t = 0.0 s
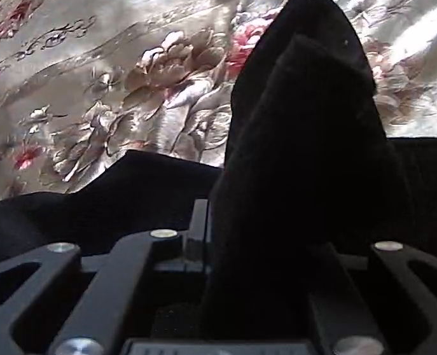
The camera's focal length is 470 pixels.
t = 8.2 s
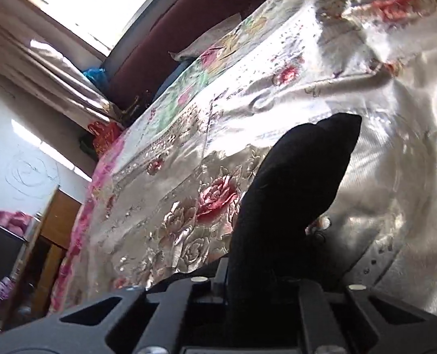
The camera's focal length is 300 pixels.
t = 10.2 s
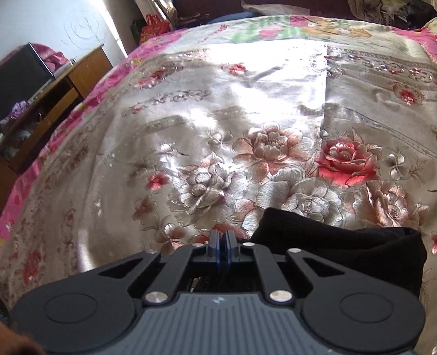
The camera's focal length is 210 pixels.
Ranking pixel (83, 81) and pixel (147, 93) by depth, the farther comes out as pixel (83, 81).
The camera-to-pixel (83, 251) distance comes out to 10.4 in.
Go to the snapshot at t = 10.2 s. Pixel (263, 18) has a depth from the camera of 30.5 in.
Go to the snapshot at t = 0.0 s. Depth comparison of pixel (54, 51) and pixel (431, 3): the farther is pixel (54, 51).
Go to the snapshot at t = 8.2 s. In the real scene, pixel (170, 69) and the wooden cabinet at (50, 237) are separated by 57.8 in, point to point.
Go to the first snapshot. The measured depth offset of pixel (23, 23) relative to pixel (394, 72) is 15.5 in.
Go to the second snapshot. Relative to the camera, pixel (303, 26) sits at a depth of 24.2 in.
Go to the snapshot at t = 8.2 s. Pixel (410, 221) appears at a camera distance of 8.8 in.
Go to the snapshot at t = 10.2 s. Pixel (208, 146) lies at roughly 13.2 in from the camera.
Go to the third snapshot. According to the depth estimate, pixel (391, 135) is 10.0 in from the camera.
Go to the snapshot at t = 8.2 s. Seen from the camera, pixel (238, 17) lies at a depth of 72.0 in.
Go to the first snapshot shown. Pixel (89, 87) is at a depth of 19.9 in.
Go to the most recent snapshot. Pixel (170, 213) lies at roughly 10.4 in from the camera.
